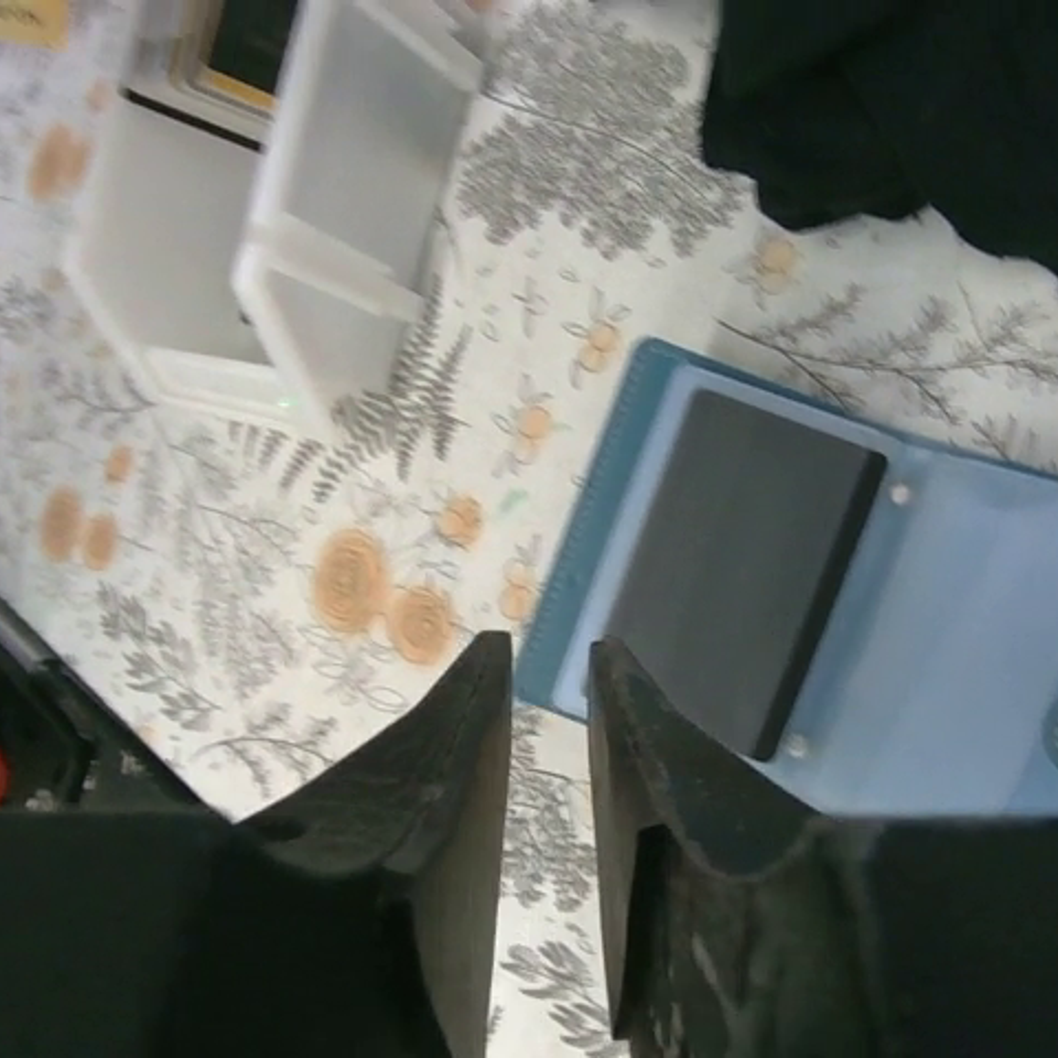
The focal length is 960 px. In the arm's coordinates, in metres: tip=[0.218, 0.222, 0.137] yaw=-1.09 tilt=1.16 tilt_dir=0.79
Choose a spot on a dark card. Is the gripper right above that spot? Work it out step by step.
Dark card: at (746, 563)
Going straight down, the gripper lands at: (817, 679)
Error right in the image ≈ -0.011 m
Error up in the image ≈ 0.029 m
Image right, in the arm's axes = (cos(yaw), sin(yaw)) = (cos(-1.09), sin(-1.09)) = (0.462, -0.887)
Image up, in the arm's axes = (-sin(yaw), cos(yaw)) = (0.887, 0.462)
Move = error right × image right + error up × image up = -0.011 × (0.462, -0.887) + 0.029 × (0.887, 0.462) = (0.021, 0.023) m
New position = tip + move = (0.218, 0.222) + (0.021, 0.023) = (0.239, 0.245) m
Length of the move = √(0.021² + 0.023²) = 0.031 m
Lined up (within 0.02 m)? 0.031 ≥ 0.02, so no
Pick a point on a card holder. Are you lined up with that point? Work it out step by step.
Card holder: at (1021, 596)
Going straight down, the gripper lands at: (817, 679)
Error right in the image ≈ 0.051 m
Error up in the image ≈ 0.016 m
Image right, in the arm's axes = (cos(yaw), sin(yaw)) = (cos(-1.09), sin(-1.09)) = (0.462, -0.887)
Image up, in the arm's axes = (-sin(yaw), cos(yaw)) = (0.887, 0.462)
Move = error right × image right + error up × image up = 0.051 × (0.462, -0.887) + 0.016 × (0.887, 0.462) = (0.038, -0.038) m
New position = tip + move = (0.218, 0.222) + (0.038, -0.038) = (0.256, 0.184) m
Length of the move = √(0.038² + (-0.038)²) = 0.054 m
Lined up (within 0.02 m)? 0.054 ≥ 0.02, so no
